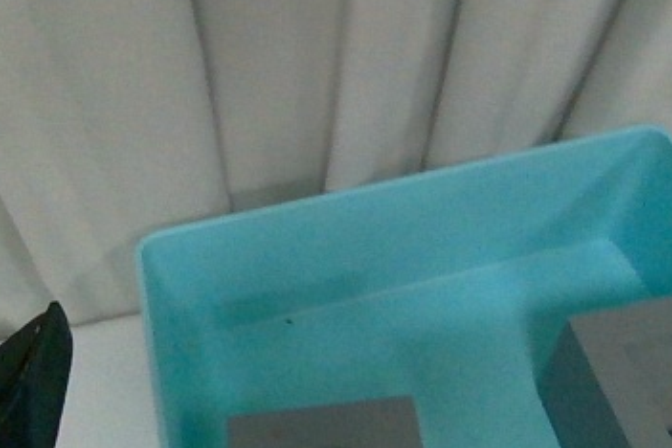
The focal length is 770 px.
Query: sideways move needed to align with the blue box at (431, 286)? Roughly is fine.
Result: 8 centimeters to the right.
Query: How far forward must the end effector still travel before its fingertips draw even with the blue box? Roughly is fine.
Result: 31 centimeters.
